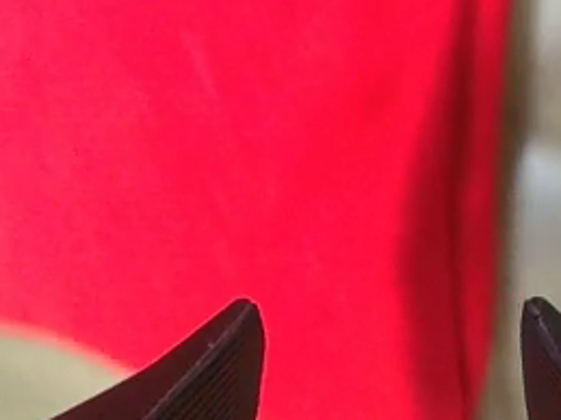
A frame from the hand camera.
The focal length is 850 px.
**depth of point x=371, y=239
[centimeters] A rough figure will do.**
approximately 19 cm

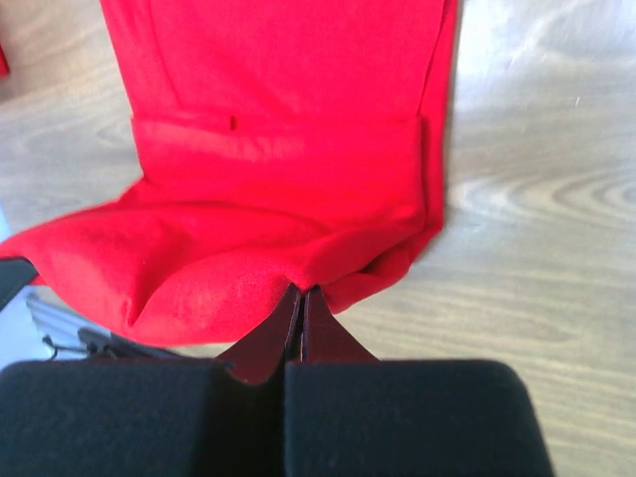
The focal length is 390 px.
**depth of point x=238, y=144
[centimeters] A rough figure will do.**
approximately 26 cm

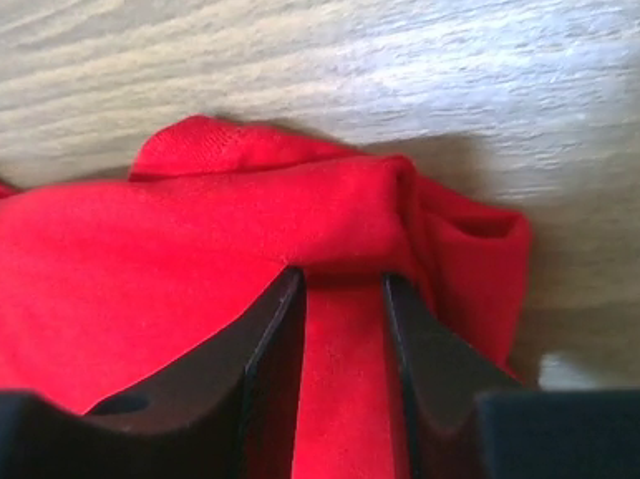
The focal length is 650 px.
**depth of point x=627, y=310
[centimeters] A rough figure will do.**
approximately 12 cm

